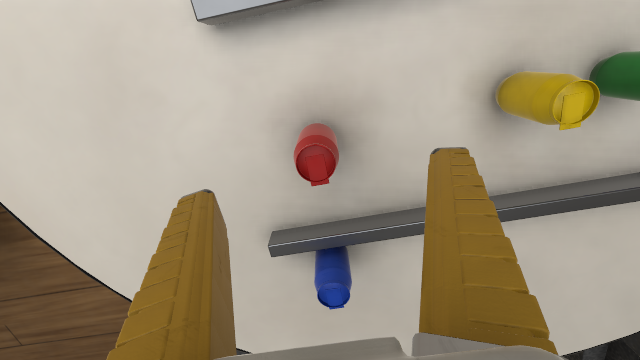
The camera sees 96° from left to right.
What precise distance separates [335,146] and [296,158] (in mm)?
33

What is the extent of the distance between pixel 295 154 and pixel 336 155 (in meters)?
0.031

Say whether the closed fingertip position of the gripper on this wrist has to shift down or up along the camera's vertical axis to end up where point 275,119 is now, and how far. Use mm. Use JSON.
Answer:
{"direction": "up", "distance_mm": 63}

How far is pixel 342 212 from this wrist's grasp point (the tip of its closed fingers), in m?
0.145

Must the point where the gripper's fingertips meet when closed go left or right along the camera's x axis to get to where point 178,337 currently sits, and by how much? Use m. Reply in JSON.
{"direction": "left", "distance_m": 0.036}

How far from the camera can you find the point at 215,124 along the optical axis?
0.896 ft

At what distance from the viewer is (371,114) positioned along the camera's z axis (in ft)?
0.879

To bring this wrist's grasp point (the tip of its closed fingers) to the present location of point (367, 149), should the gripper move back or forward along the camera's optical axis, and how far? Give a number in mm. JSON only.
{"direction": "forward", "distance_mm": 113}

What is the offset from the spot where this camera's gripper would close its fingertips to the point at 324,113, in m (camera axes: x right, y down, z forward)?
(0.003, -0.068, 0.100)

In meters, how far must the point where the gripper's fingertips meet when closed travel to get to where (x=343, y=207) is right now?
0.141

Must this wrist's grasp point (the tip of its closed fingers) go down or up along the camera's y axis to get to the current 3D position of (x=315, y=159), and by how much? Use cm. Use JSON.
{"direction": "up", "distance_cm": 2.1}

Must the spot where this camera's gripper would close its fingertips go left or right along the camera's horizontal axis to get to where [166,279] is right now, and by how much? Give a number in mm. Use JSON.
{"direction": "left", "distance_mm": 51}

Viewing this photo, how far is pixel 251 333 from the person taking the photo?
0.380 meters

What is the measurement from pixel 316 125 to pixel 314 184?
0.059 meters

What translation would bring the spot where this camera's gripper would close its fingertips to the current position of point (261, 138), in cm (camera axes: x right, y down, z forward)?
(-5.8, -4.6, 10.9)

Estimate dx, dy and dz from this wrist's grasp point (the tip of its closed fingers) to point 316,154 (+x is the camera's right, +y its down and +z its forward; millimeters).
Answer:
(-4, -25, 43)

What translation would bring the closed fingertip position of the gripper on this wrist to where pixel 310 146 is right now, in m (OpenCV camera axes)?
(-0.008, -0.031, 0.041)

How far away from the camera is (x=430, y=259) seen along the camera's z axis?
0.081 meters

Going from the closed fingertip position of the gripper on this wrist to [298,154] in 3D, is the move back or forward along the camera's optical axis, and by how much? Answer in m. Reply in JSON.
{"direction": "forward", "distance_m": 0.040}

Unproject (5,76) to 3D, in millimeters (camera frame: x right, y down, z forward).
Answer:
(-282, -93, 258)
